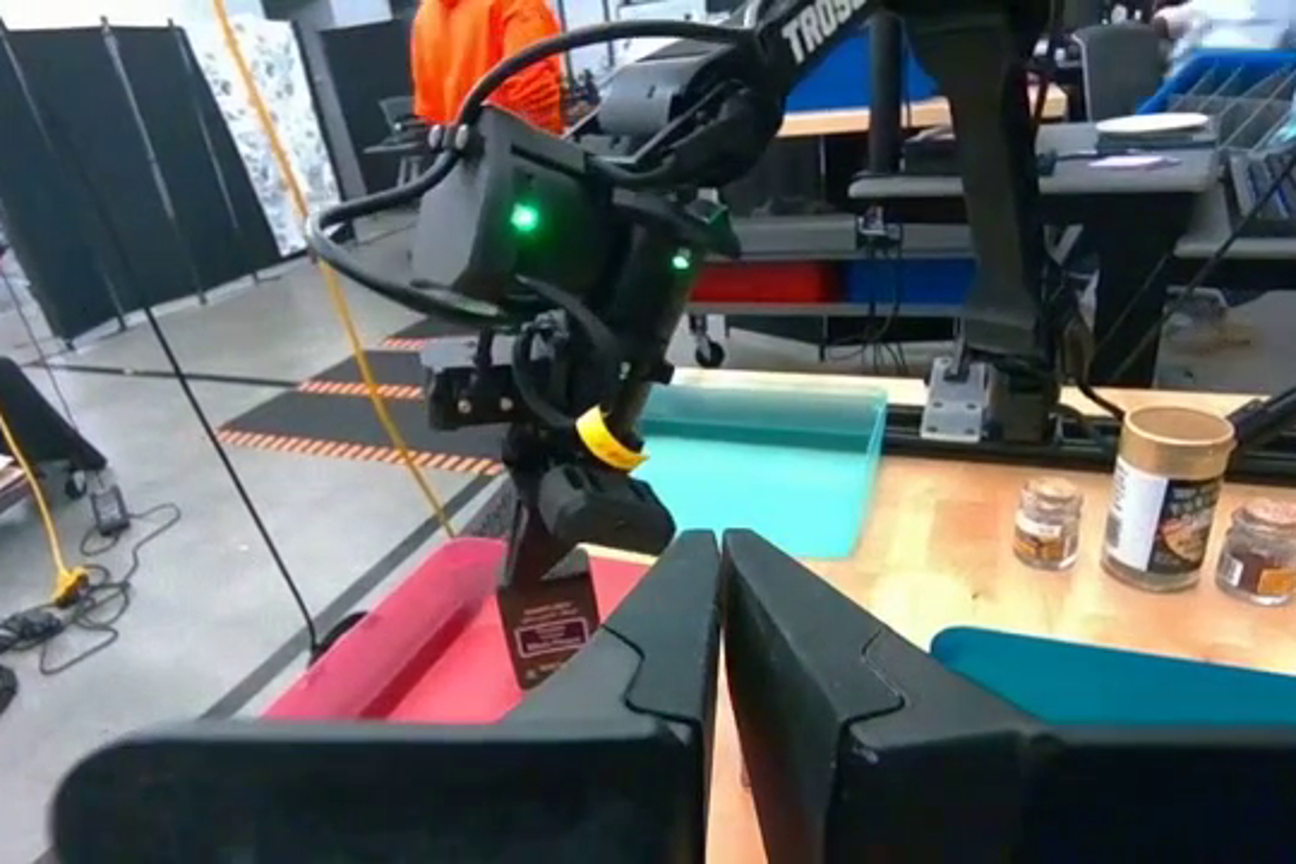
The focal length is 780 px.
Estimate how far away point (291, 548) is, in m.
2.368
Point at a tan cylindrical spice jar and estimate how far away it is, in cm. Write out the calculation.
Location: (1177, 440)
Edge pixels: (1147, 589), (1183, 408)
Apparent size = sqrt((1183 - 1147)^2 + (589 - 408)^2) = 185 px
Real size: about 12.0 cm
Distance = focal length * real size / apparent size = 780 * 12.0 / 185 = 50.6 cm
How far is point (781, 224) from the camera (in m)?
2.404
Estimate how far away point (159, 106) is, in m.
5.089
